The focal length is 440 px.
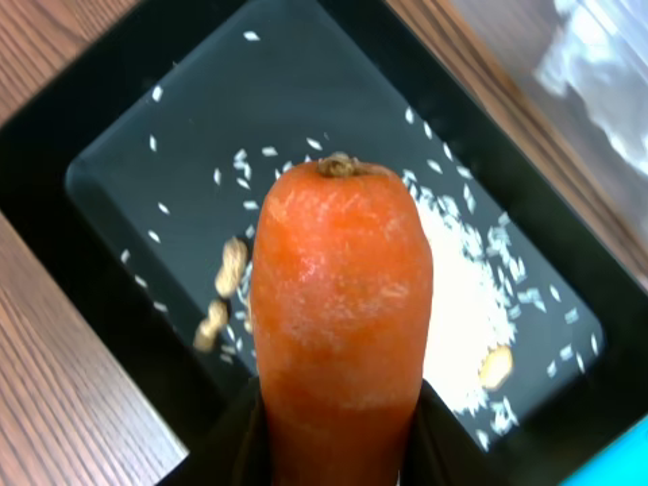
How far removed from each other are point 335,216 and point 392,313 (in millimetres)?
18

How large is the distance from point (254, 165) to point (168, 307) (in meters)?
0.086

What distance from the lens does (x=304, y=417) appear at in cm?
7.6

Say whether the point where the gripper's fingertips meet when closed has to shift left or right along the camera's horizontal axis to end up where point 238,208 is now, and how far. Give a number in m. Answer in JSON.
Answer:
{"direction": "left", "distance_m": 0.046}

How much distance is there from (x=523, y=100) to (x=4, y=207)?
0.247 metres

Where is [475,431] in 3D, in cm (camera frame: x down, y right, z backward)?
(9.1, 7.3, -20.9)

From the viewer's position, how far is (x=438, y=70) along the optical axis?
0.183 meters

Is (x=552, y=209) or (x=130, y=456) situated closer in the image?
(x=552, y=209)

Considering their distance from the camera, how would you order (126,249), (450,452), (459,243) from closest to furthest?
(450,452)
(459,243)
(126,249)

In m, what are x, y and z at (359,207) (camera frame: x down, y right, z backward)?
(-0.006, 0.006, -0.069)

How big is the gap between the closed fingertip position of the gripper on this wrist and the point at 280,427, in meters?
0.018

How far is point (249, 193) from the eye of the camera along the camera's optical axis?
226 millimetres

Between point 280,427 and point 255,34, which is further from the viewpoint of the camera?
point 255,34

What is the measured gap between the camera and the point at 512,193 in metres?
0.201

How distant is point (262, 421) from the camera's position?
8.1 cm

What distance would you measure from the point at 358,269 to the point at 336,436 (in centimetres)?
3.1

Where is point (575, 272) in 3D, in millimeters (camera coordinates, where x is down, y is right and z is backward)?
(13, 116, -197)

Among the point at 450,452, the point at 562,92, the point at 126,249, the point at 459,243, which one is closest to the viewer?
the point at 450,452

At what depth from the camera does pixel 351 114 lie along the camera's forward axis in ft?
0.728

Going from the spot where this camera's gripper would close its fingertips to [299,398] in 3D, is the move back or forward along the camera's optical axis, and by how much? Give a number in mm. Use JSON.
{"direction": "back", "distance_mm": 20}

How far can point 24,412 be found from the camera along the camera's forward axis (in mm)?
240

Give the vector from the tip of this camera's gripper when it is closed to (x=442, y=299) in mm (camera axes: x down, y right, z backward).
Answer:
(-7, 56, -118)

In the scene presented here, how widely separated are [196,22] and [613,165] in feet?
0.682

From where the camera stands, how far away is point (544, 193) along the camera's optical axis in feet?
0.590

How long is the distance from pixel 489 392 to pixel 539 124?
0.432 feet

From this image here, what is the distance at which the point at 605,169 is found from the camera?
19.4 centimetres

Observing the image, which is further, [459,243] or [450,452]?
[459,243]
